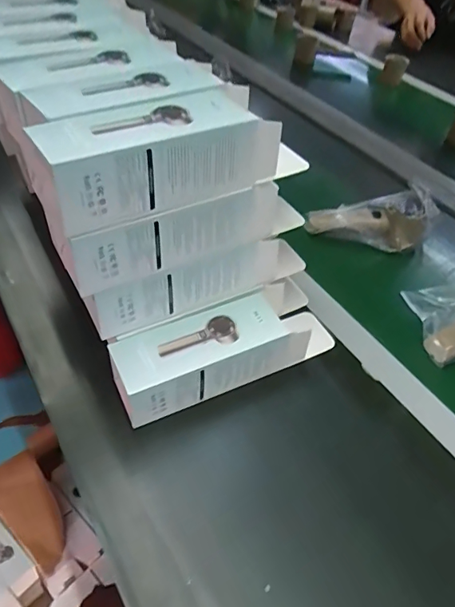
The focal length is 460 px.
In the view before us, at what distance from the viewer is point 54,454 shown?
3.355 ft

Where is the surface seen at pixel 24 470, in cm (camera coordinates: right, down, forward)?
(-44.4, 36.4, 101.2)

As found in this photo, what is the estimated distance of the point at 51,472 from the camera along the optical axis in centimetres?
103.3

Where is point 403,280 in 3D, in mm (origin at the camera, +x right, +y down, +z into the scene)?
(242, -31, 637)

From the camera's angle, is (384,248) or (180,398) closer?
(180,398)

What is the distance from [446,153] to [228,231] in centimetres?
74.4

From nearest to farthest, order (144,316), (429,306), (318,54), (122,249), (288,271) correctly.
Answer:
(122,249) → (144,316) → (288,271) → (429,306) → (318,54)

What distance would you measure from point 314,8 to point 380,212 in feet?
3.833

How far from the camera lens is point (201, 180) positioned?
1.188 feet

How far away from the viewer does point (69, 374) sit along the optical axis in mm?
465

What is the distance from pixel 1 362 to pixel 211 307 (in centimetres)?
106.6

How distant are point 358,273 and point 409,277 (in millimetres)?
67

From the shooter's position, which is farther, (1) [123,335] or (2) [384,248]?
(2) [384,248]

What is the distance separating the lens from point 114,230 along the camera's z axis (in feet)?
1.134

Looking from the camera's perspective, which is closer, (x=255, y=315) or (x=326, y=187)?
(x=255, y=315)

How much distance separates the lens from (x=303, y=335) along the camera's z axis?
0.456m

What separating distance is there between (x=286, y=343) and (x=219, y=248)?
0.115m

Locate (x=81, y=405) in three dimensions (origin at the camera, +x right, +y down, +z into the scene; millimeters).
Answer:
(-147, 102, 466)

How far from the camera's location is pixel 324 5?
1.428m

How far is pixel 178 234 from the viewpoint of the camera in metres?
0.383

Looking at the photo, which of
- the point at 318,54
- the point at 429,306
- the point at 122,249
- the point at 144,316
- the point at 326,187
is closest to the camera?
the point at 122,249

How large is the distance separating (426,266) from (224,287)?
1.081 ft

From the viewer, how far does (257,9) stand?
1572 millimetres
